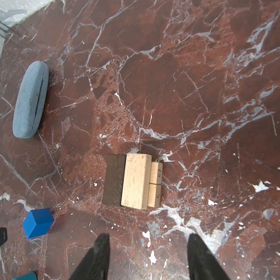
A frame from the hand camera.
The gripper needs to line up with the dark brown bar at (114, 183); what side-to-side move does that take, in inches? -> 1.5 in left
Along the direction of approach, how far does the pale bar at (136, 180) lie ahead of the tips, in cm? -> around 11.1 cm
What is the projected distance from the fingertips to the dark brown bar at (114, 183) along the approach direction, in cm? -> around 12.2 cm
